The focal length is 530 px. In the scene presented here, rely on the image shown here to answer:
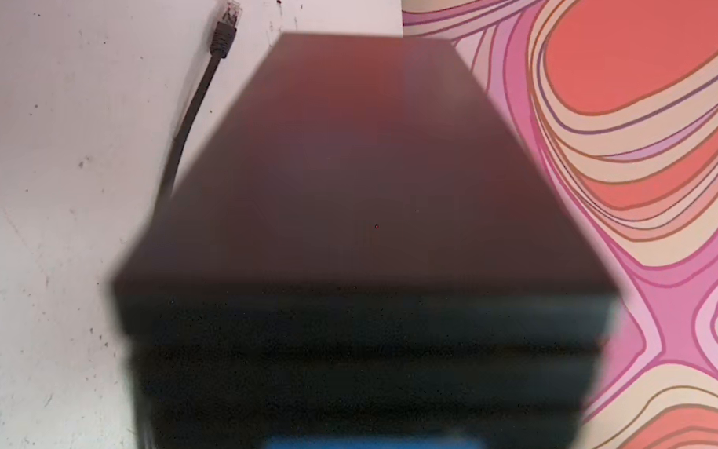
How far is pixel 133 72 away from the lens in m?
0.293

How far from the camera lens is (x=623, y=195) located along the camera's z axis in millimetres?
646

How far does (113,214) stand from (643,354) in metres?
0.607

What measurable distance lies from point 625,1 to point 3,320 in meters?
0.713

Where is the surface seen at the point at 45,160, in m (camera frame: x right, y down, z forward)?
(-0.146, -0.028, 0.244)

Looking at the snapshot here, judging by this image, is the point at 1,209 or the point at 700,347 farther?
the point at 700,347

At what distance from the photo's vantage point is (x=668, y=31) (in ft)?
2.067

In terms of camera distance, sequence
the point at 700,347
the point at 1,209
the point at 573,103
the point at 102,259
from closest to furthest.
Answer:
1. the point at 1,209
2. the point at 102,259
3. the point at 700,347
4. the point at 573,103

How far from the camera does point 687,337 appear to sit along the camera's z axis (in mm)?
614

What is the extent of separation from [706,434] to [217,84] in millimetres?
632

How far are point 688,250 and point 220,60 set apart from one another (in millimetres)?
561

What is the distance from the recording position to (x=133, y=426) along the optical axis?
0.929 ft

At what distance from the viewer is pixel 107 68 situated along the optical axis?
277 mm

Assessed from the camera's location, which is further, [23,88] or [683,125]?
[683,125]

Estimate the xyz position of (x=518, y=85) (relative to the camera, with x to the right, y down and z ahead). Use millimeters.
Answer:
(216, -176, 707)

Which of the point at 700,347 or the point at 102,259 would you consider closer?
the point at 102,259

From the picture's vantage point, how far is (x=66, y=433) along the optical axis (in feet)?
0.818

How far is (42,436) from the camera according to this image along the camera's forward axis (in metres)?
0.239

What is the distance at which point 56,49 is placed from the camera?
0.823 ft

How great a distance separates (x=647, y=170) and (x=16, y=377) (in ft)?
2.142

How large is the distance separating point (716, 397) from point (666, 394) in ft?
0.159

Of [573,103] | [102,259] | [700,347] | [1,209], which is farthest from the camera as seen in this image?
[573,103]

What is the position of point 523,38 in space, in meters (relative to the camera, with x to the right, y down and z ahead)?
(0.223, -0.236, 0.705)
